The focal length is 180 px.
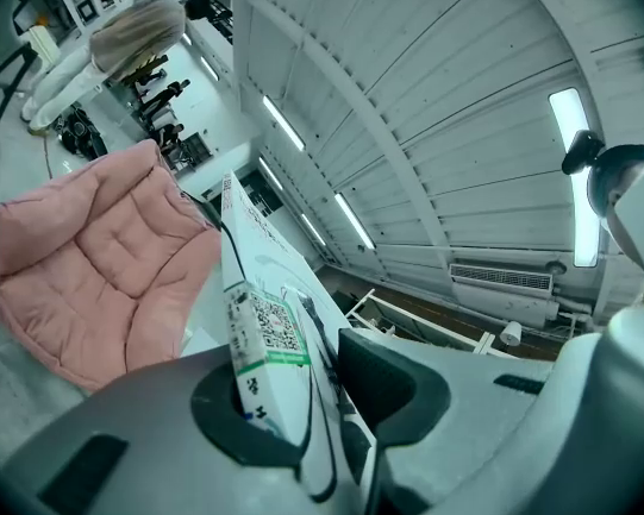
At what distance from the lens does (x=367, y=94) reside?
159.9 centimetres

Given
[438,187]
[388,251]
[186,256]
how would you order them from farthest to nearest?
[388,251], [438,187], [186,256]

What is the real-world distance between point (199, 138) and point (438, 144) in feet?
16.203

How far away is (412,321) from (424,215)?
4.720 feet

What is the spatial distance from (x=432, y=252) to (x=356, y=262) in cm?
246.6

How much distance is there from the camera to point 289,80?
2167mm

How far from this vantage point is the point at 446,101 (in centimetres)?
108.5

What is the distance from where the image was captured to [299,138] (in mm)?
2567

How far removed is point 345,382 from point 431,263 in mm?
3163

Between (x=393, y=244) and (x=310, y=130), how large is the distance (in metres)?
2.642

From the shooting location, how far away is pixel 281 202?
4434 millimetres

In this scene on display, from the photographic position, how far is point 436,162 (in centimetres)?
163.0

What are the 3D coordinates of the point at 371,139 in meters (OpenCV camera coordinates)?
(0.682, -1.572, 2.080)

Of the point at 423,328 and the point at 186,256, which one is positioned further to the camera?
the point at 423,328

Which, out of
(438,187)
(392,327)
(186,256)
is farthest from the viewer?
(392,327)

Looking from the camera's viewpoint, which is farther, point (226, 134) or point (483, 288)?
point (226, 134)

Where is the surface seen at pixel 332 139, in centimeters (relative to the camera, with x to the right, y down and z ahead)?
(18.6, -194.4, 261.1)

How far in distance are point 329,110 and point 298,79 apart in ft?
2.636

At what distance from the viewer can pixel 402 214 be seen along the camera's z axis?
2.632m

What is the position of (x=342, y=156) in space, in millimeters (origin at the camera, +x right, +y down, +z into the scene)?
(347, -1694, 2734)

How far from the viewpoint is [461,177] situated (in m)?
1.521

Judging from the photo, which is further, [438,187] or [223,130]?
[223,130]

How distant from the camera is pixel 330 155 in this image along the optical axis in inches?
114.99
